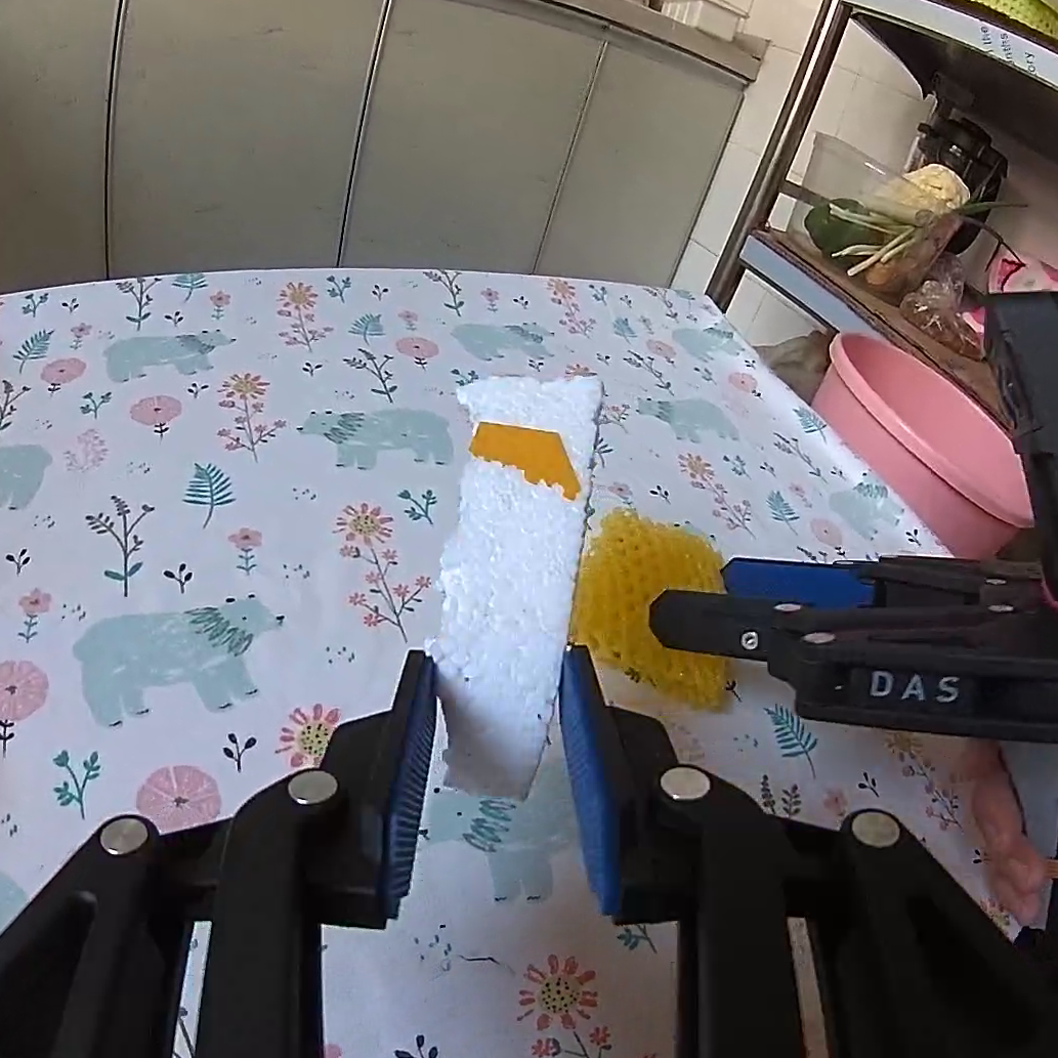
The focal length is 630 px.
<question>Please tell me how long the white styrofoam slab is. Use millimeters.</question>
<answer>about 94 millimeters</answer>
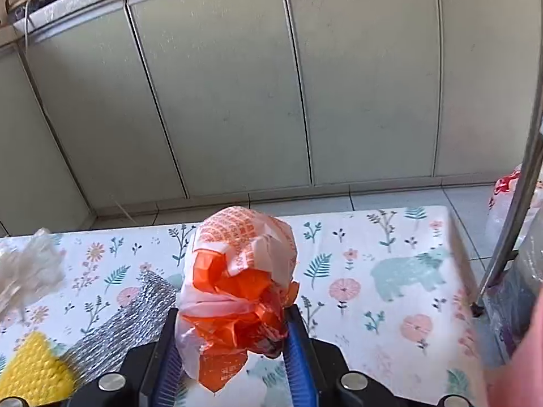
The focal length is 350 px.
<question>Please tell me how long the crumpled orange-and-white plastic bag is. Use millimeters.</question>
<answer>about 66 millimeters</answer>
